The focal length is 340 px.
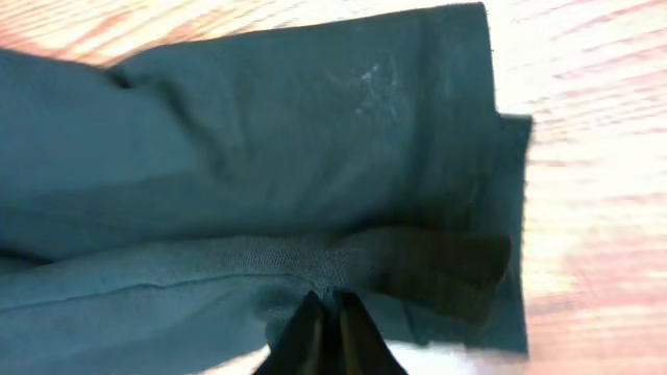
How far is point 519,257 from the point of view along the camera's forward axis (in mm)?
158

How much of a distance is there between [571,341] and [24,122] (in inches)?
13.25

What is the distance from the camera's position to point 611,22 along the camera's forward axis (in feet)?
0.490

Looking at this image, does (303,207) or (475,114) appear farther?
(303,207)

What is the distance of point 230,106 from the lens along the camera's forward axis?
7.32 inches

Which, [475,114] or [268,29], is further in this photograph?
[268,29]

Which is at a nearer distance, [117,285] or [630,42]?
[630,42]

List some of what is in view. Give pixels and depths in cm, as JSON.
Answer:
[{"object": "garment", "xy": [262, 156], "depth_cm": 18.5}]

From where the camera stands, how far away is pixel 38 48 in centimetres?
22.4

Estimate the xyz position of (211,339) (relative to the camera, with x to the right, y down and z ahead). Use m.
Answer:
(-0.071, 0.090, 0.198)

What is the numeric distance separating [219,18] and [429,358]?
219 millimetres

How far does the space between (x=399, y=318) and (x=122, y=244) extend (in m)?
0.173

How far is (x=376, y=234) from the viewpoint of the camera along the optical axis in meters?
0.172

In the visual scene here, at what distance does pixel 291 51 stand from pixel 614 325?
0.668 ft

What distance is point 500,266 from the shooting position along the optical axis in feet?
0.523

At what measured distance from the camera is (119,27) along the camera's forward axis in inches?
8.23

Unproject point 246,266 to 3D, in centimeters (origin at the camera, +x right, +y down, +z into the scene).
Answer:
(-4.6, 4.4, 18.5)

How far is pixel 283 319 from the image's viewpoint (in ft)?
0.602
